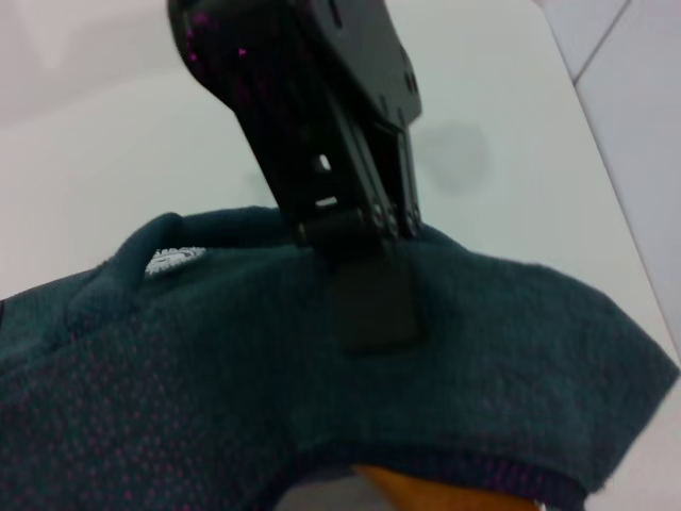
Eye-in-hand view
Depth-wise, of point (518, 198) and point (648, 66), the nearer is point (648, 66).
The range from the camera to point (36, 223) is 0.405 m.
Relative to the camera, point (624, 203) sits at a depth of 0.464 m.
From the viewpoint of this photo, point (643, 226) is 0.446 m away.
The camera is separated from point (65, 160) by 0.434 m.
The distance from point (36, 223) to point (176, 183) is 0.089 m.
